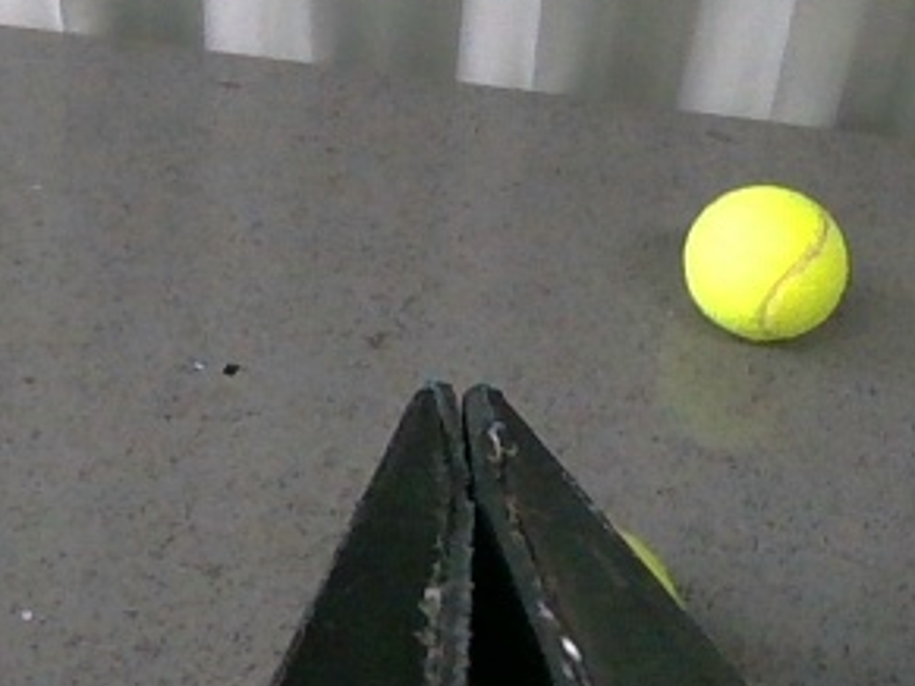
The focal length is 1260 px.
the yellow tennis ball @ (x=768, y=250) width (real) = 7 centimeters
the yellow tennis ball @ (x=768, y=250) distance from viewpoint = 52 centimeters
